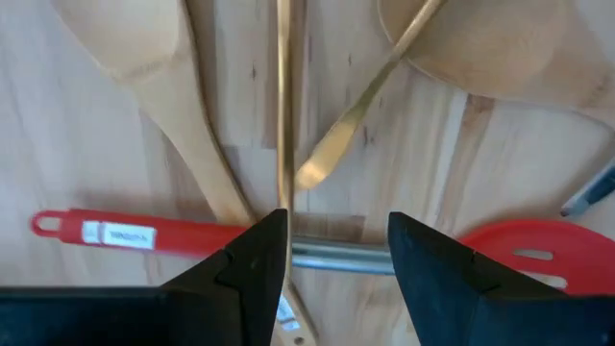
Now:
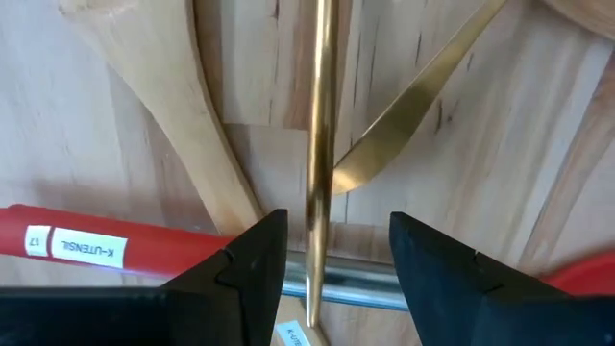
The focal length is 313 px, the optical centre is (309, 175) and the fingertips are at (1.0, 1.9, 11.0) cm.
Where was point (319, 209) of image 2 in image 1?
[286, 201]
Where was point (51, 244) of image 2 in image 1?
[101, 234]
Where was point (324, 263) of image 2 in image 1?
[292, 238]
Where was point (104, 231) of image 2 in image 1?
[137, 224]
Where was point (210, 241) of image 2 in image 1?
[214, 228]
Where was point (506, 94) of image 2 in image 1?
[407, 121]
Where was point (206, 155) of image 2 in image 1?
[208, 168]
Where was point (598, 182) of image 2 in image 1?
[476, 174]
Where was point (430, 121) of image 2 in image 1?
[360, 140]
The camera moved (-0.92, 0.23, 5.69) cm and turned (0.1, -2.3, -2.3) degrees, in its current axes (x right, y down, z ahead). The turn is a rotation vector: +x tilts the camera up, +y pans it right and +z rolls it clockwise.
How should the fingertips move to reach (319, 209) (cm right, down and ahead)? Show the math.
Same point in image 1: (286, 201)
Lens distortion: small
With the camera's turn undone = (286, 201) rotated by (-0.1, 2.3, 2.3) degrees = (298, 201)
Parallax in x = 298 − 319 = -21 px
Pixels from centre = 298 − 309 = -11 px
Depth = (focal length × move right − pixels from centre × move ahead) / parallax = (313 × (-0.92) − (-11) × 5.69) / (-21) = (-287.96 − (-62.59)) / (-21) = -225.37 / (-21) = 10.7 cm
Right of the camera = (x − centre x) × depth / focal length = (319 − 309) × 10.7 / 313 = 0.3 cm
Down from the camera = (y − centre y) × depth / focal length = (209 − 175) × 10.7 / 313 = 1.2 cm
From the fingertips = (right, down, depth) − fingertips = (0.3, 1.2, 10.7) − (1.0, 1.9, 11.0) = (-0.7, -0.7, -0.3) cm
Would closing now pinch that exact spot? yes
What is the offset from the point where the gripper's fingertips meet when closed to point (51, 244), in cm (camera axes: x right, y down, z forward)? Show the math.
Same point in image 1: (101, 234)
Lens distortion: small
With the camera's turn undone = (101, 234) rotated by (-0.1, 2.3, 2.3) degrees = (116, 225)
Parallax in x = 116 − 51 = 65 px
Pixels from centre = 116 − 309 = -193 px
Depth = (focal length × move right − pixels from centre × move ahead) / parallax = (313 × (-0.92) − (-193) × 5.69) / 65 = (-287.96 − (-1098.17)) / 65 = 810.21 / 65 = 12.5 cm
Right of the camera ≈ -10.5 cm
Down from the camera ≈ 2.8 cm
From the fingertips = (right, down, depth) − fingertips = (-10.5, 2.8, 12.5) − (1.0, 1.9, 11.0) = (-11.5, 0.9, 1.5) cm
Would closing now pinch that exact spot? no
